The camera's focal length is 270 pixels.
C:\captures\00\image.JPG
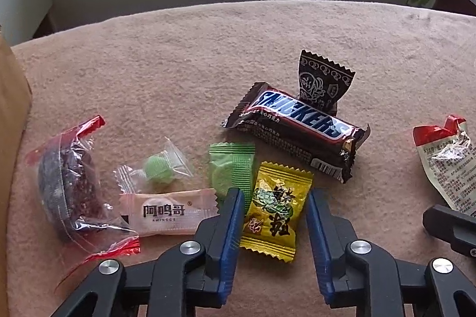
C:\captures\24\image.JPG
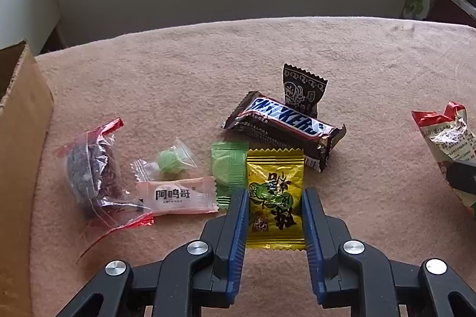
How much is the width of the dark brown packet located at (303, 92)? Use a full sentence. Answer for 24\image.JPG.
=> A grasp on the dark brown packet located at (303, 92) requires a jaw opening of about 2.6 centimetres.
